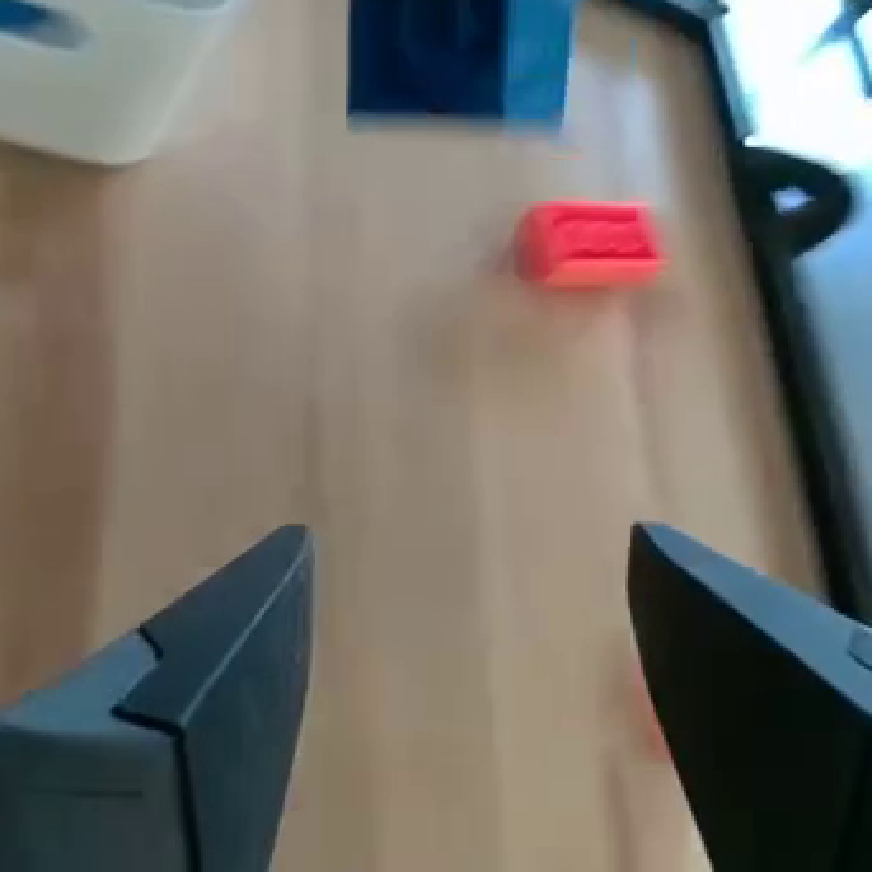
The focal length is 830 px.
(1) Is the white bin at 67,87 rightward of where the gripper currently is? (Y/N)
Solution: N
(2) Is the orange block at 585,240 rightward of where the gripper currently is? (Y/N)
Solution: Y
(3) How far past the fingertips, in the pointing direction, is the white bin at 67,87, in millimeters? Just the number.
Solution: 175
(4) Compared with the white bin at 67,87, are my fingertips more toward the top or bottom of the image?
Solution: bottom
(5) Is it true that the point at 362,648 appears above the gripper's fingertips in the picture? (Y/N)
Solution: N
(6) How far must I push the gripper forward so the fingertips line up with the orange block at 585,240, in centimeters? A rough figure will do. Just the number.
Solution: 27
